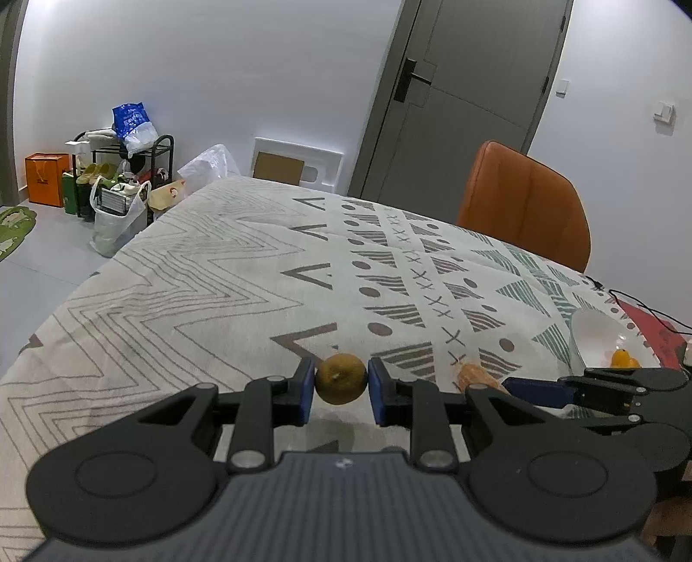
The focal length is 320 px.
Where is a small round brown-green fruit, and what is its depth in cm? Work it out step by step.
Location: (341, 378)
Endpoints: (341, 352), (341, 405)
Span in pixels = 405 − 352 = 53 px
True span ≈ 2.3 cm
Distance from the camera = focal length × true span ÷ span in pixels = 320 × 2.3 ÷ 53 = 13.9 cm
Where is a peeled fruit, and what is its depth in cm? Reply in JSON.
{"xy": [476, 375], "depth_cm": 20.4}
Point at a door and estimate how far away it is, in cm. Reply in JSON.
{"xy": [459, 95], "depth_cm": 133.6}
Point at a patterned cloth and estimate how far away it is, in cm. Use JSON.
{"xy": [216, 277], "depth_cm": 23.7}
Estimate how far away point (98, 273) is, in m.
0.203
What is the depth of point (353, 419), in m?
0.173
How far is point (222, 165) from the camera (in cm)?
135.5
